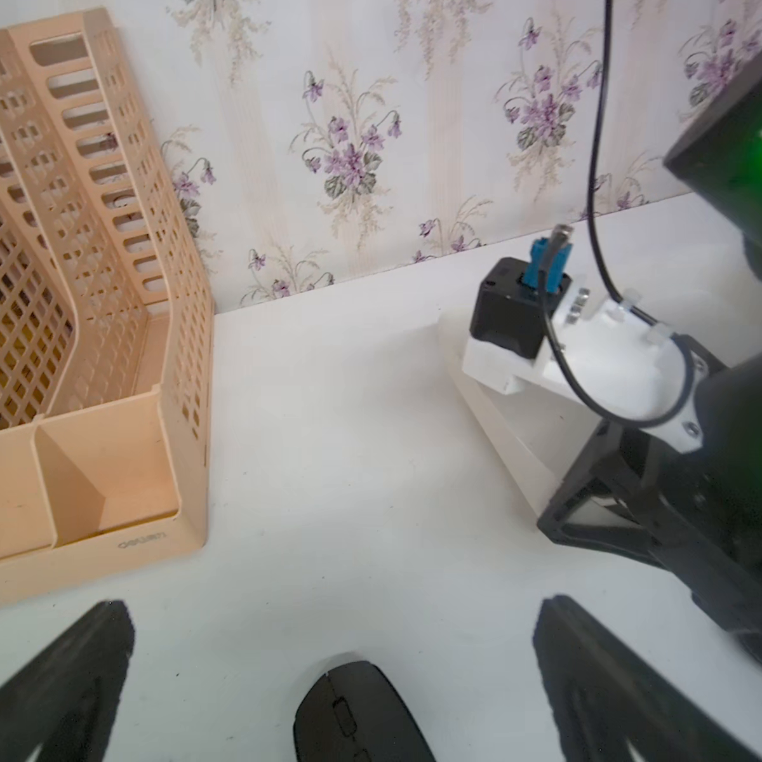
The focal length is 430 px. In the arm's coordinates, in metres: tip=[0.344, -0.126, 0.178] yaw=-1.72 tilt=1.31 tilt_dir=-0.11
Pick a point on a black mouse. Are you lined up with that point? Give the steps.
Black mouse: pixel (352, 716)
Going straight down, the gripper lands: below the image
Error right in the image ≈ -0.013 m
Error up in the image ≈ 0.014 m
Image right, in the arm's axes = (cos(yaw), sin(yaw)) = (cos(-1.72), sin(-1.72)) = (-0.149, -0.989)
Image up, in the arm's axes = (-sin(yaw), cos(yaw)) = (0.989, -0.149)
Move = error right * image right + error up * image up = -0.013 * (-0.149, -0.989) + 0.014 * (0.989, -0.149) = (0.016, 0.011) m
New position = tip + move = (0.344, -0.126) + (0.016, 0.011) = (0.360, -0.115) m
Length of the move = sqrt(0.016^2 + 0.011^2) = 0.019 m
Lined up (within 0.02 m)? 0.019 < 0.02, so yes
